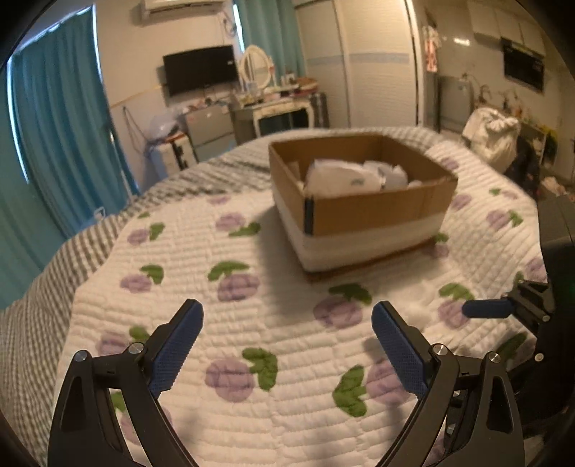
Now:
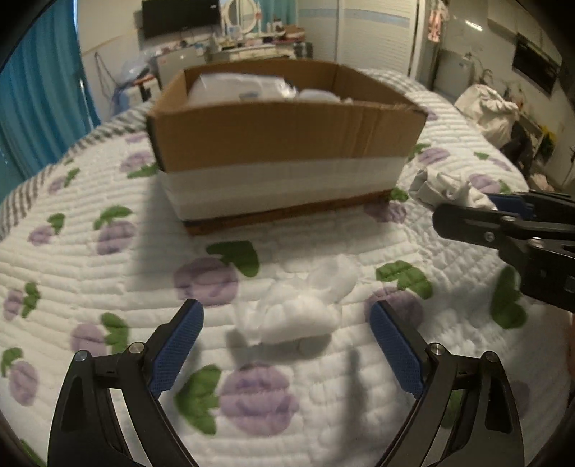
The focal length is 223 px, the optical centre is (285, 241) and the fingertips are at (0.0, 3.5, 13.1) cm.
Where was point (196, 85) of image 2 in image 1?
[311, 170]
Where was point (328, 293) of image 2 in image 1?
[422, 302]
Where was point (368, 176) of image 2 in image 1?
[425, 229]
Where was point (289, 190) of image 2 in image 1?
[381, 245]
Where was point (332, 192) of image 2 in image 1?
[405, 243]
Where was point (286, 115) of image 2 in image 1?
[387, 199]
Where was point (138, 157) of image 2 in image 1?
[230, 218]
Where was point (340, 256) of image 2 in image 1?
[423, 281]
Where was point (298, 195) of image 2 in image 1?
[386, 247]
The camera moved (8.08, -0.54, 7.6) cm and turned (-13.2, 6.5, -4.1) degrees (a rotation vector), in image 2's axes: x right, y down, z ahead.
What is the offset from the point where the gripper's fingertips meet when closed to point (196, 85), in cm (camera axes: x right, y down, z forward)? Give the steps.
Same point in image 1: (311, 170)
Lens distortion: too large to triangulate
Depth ≈ 12.9 cm
Right of the camera ≈ -6.8 cm
Down from the camera ≈ -12.0 cm
Offset = (right, down, depth) − fingertips = (-6.8, -12.0, 12.9) − (0.0, 3.5, 13.1) = (-6.8, -15.5, -0.2) cm
Would closing now pinch that exact spot? no
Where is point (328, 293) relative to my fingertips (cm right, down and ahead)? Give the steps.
Same point in image 1: (422, 302)
Lens distortion: too large to triangulate
Depth ≈ 11.8 cm
Right of the camera = (x − centre x) × depth ÷ focal length = (328 − 285) × 11.8 ÷ 223 = 2.3 cm
Down from the camera = (y − centre y) × depth ÷ focal length = (293 − 241) × 11.8 ÷ 223 = 2.8 cm
Offset = (right, down, depth) − fingertips = (2.3, 2.8, 11.8) − (0.0, 3.5, 13.1) = (2.3, -0.7, -1.3) cm
Would closing now pinch that exact spot? maybe
